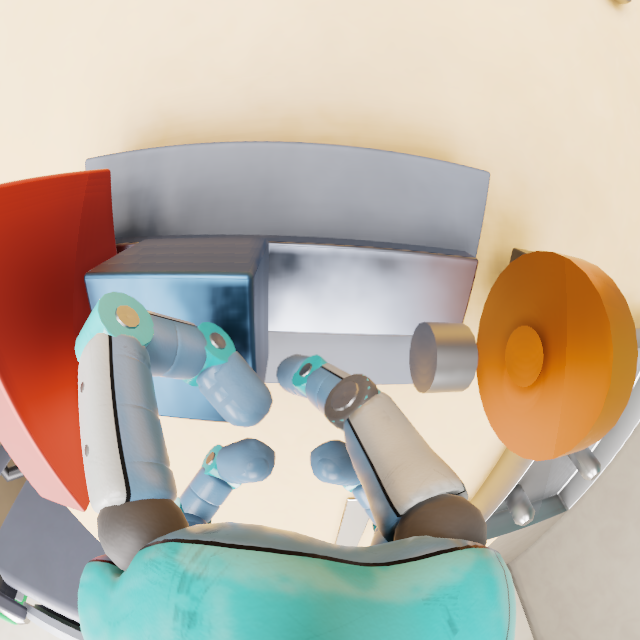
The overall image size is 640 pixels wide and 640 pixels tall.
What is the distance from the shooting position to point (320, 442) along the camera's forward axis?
0.971 ft

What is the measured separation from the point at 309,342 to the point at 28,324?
5.98 inches

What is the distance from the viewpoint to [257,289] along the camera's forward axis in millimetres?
99

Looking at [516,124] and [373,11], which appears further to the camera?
[516,124]

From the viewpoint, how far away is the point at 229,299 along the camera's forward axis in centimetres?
9.0

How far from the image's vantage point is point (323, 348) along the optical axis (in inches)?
7.74

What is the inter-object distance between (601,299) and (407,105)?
167 millimetres

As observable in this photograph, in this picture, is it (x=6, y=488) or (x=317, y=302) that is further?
(x=6, y=488)

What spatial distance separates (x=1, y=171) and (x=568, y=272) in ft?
1.294

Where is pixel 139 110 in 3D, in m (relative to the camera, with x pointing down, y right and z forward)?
(-0.142, -0.122, 0.155)

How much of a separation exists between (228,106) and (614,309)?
225 millimetres

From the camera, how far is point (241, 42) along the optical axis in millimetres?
142

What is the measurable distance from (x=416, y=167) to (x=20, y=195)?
0.176 m

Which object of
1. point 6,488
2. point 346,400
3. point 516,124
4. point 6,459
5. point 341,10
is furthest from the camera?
point 6,488

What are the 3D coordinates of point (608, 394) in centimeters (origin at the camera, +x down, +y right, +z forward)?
(2.4, 9.4, 7.0)

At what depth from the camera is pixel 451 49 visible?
0.480 feet

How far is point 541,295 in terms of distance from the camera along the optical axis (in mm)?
107

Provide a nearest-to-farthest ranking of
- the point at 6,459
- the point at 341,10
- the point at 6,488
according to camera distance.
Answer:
the point at 341,10
the point at 6,459
the point at 6,488

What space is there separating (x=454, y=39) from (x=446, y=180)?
12.0cm

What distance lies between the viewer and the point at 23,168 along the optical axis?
0.510 ft

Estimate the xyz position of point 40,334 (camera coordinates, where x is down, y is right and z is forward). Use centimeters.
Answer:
(0.5, -9.8, 7.9)

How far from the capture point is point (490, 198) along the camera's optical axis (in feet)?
0.647

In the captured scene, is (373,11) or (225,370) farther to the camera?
(373,11)
